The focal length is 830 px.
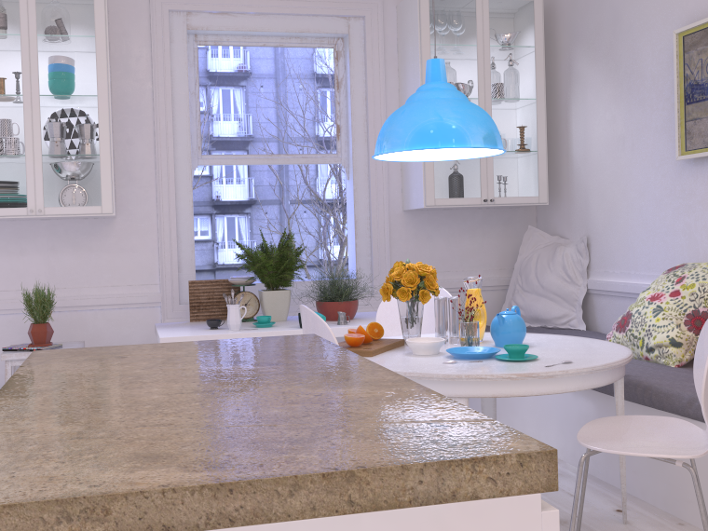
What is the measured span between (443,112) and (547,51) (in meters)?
2.37

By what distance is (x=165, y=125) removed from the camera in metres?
4.92

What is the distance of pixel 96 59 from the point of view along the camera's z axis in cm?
443

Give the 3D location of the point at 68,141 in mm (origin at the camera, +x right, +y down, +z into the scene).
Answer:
(-1543, -672, 4400)

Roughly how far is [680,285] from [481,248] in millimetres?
1912

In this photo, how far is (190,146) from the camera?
5002 mm

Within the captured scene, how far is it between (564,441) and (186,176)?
266 centimetres

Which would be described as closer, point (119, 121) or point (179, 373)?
point (179, 373)

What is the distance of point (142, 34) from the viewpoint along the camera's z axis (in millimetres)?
4871

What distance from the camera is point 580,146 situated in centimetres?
503

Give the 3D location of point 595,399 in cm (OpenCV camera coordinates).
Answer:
(104, 58, 361)

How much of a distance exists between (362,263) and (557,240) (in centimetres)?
124

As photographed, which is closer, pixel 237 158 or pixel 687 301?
pixel 687 301

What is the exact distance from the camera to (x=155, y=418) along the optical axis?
109 cm

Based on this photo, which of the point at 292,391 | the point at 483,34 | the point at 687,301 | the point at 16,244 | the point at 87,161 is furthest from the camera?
the point at 483,34

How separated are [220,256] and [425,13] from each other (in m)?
4.11

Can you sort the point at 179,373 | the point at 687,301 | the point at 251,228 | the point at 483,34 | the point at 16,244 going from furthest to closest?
1. the point at 251,228
2. the point at 483,34
3. the point at 16,244
4. the point at 687,301
5. the point at 179,373

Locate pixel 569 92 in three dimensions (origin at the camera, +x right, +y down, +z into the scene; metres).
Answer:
(1.32, -1.06, 5.13)

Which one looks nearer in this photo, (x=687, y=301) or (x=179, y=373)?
(x=179, y=373)

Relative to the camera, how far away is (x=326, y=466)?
849 millimetres

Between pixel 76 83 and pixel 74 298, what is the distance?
125 cm

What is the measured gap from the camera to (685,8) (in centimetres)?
408

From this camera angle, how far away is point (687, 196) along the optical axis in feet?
13.5
